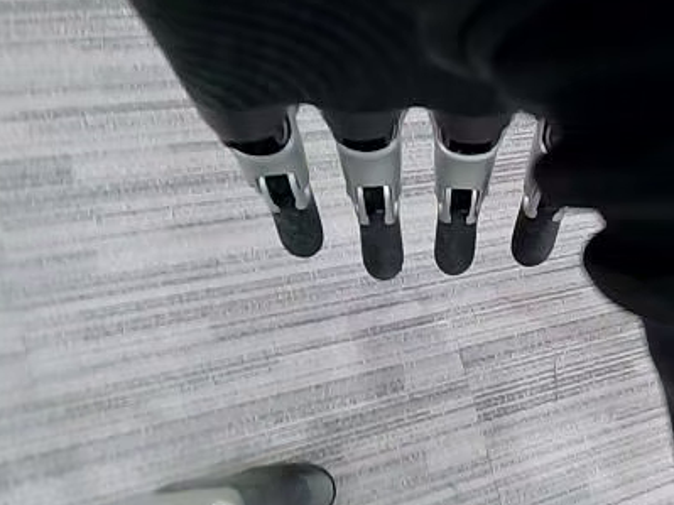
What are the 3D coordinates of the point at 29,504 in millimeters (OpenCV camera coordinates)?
(-290, 241, 523)

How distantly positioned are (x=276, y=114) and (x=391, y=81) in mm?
32

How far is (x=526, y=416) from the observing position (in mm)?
595

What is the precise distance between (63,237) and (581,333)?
1.969 feet

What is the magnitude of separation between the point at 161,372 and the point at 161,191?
19.5 cm

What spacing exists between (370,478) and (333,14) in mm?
555

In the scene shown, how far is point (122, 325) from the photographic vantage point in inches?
22.66

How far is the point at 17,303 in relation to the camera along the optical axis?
1.884 feet

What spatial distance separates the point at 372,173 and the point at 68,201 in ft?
1.761

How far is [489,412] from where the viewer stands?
0.591 meters

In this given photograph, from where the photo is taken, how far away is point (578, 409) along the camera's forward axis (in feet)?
1.992

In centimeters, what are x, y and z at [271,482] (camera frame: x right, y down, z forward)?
(-6.7, 23.0, 51.9)

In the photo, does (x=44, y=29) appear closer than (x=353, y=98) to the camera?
No

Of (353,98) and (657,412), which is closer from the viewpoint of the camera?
(353,98)

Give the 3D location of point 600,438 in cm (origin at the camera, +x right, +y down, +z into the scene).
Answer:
(32.9, 23.1, 60.0)

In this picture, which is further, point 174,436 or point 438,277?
point 438,277

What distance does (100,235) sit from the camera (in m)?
0.600

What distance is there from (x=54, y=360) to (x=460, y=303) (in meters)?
0.432

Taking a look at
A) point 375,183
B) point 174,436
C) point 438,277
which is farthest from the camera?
point 438,277

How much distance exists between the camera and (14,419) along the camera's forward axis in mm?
544

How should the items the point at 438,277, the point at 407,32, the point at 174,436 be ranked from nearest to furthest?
the point at 407,32 → the point at 174,436 → the point at 438,277

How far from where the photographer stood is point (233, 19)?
78 millimetres

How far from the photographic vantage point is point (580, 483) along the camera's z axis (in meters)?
0.580
